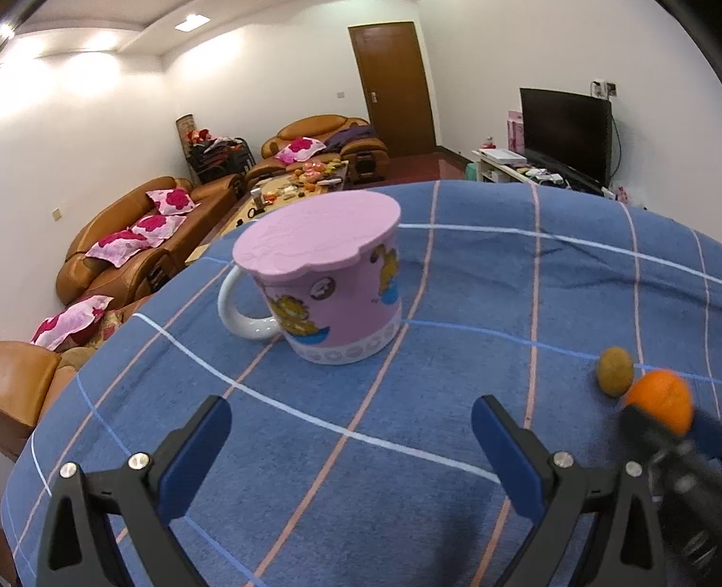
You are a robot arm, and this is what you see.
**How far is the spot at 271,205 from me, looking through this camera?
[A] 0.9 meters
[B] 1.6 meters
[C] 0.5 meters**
B

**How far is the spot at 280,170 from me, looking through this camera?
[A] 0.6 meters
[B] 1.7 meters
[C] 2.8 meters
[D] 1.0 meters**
C

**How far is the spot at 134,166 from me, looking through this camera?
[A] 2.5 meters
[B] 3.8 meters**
A

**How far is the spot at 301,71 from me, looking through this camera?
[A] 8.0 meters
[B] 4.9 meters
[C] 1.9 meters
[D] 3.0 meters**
D

